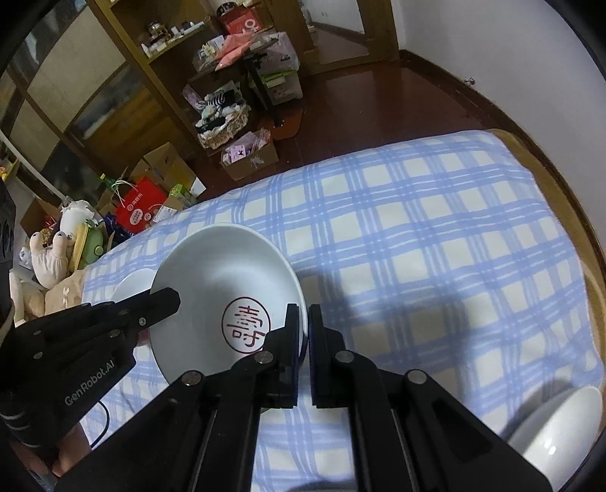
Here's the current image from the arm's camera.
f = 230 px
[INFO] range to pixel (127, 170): 86.7 cm
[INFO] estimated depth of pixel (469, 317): 15.3 cm
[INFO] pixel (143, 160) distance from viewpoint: 102.1 cm
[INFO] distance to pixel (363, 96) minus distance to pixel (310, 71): -24.3 cm
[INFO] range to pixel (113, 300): 24.8 cm
